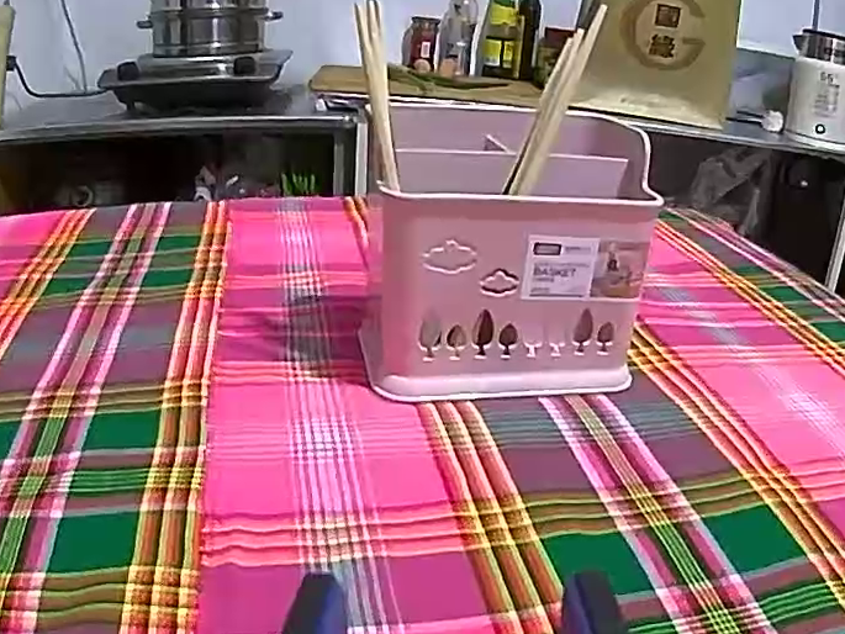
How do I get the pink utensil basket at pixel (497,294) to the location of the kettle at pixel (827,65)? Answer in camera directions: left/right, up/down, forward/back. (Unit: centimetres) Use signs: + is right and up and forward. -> +70.6, +59.1, +86.2
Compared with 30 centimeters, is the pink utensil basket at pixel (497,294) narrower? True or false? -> true
